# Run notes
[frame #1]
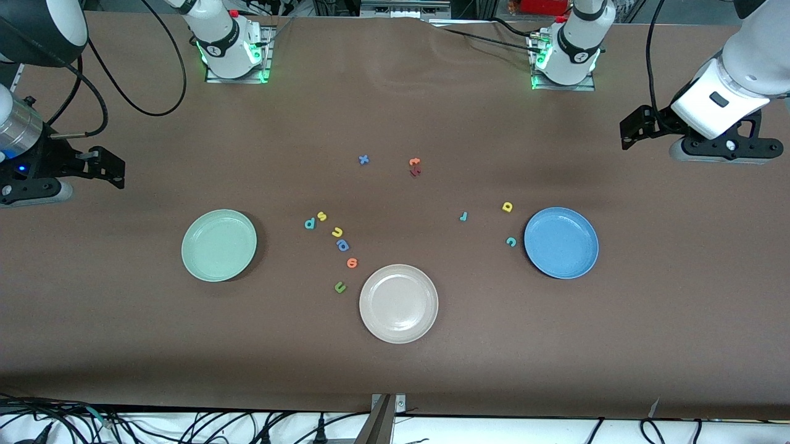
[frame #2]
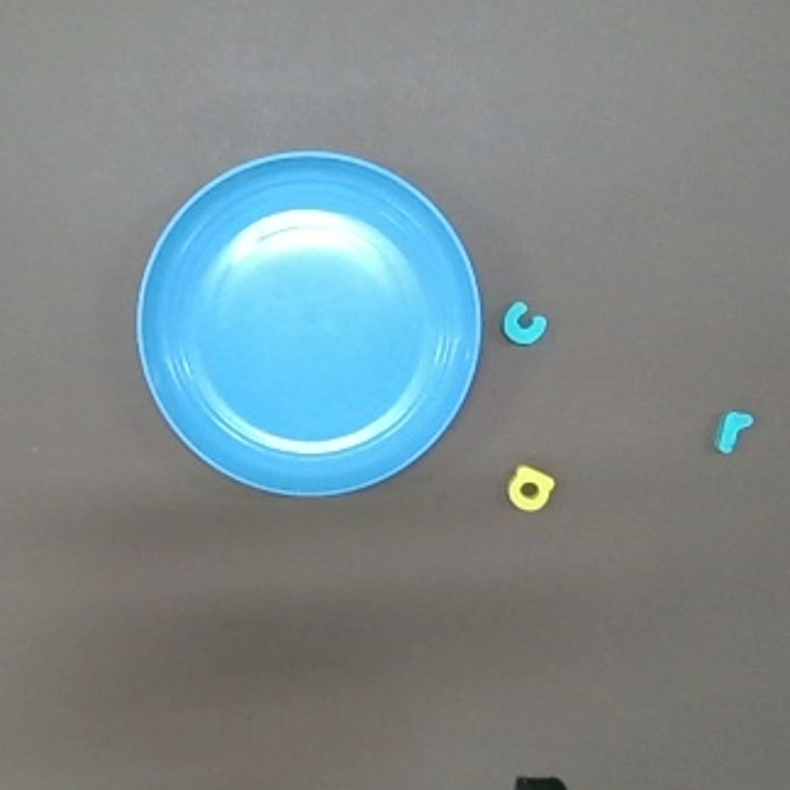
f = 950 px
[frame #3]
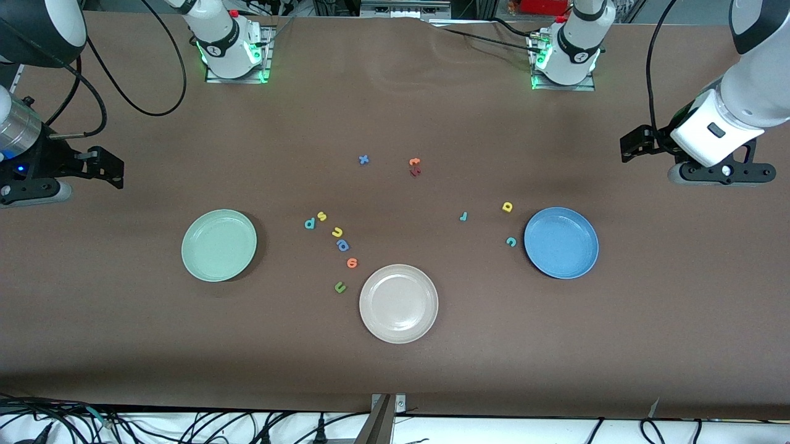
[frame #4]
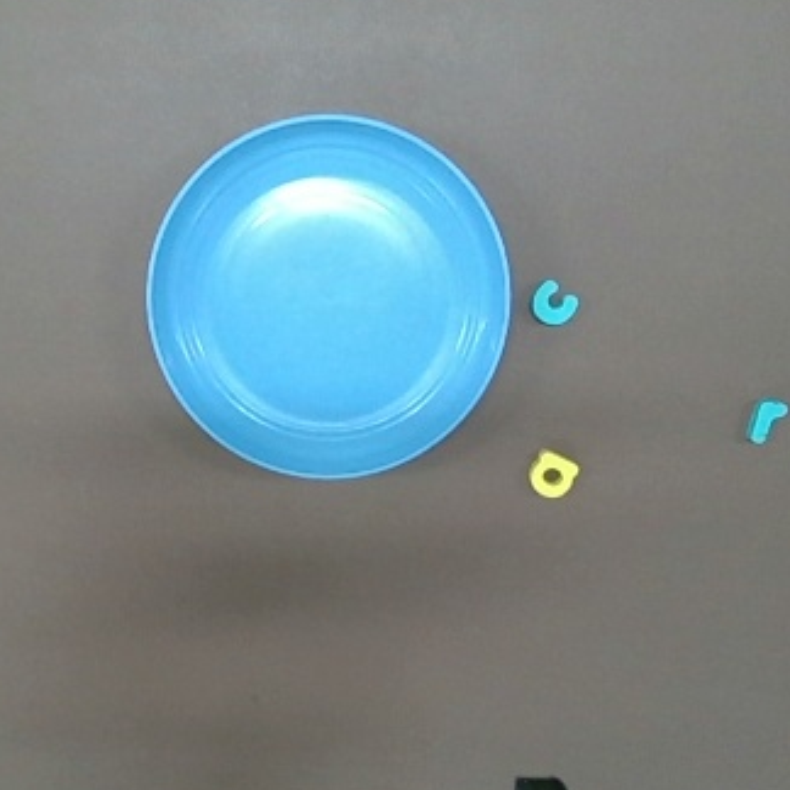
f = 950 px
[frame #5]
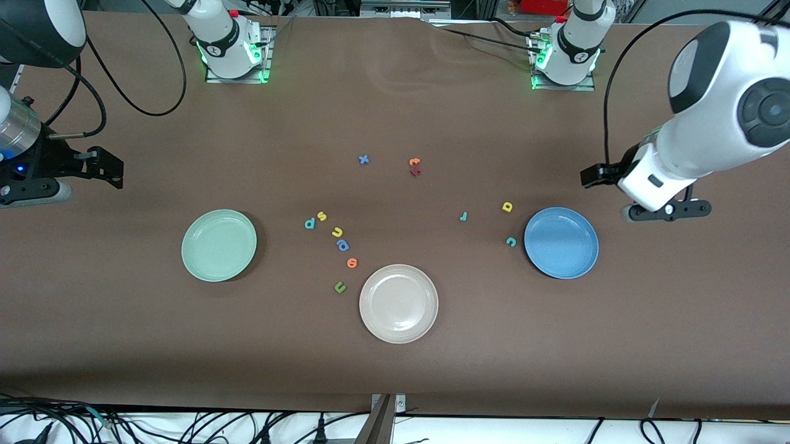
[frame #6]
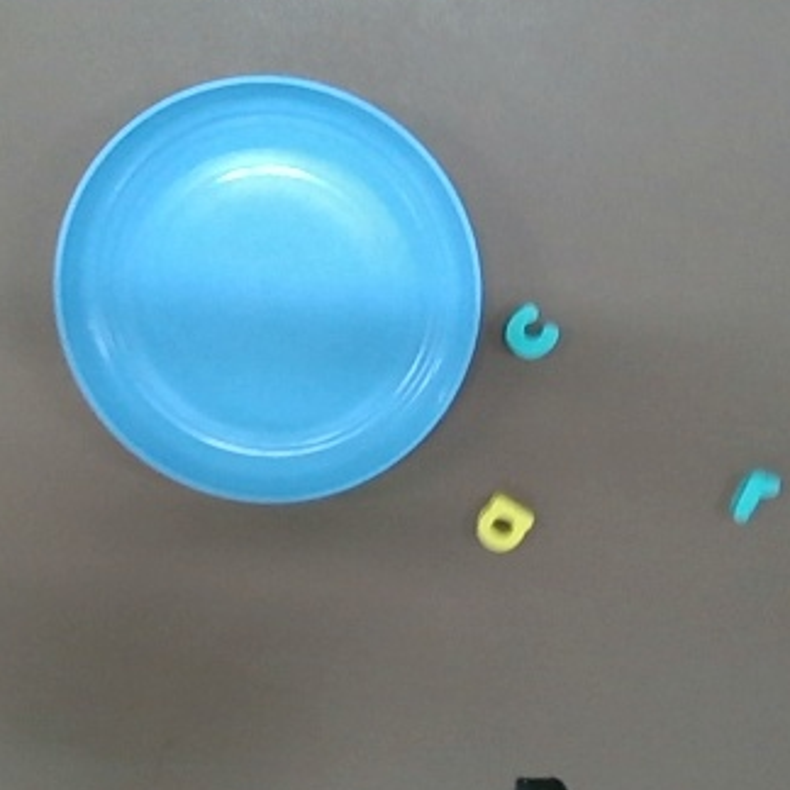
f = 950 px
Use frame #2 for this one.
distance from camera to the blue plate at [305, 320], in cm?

The depth is 56.5 centimetres.

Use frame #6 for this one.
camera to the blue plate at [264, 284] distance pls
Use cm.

The blue plate at [264, 284] sits about 45.6 centimetres away.

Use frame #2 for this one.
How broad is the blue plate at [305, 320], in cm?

20.1 centimetres or so.

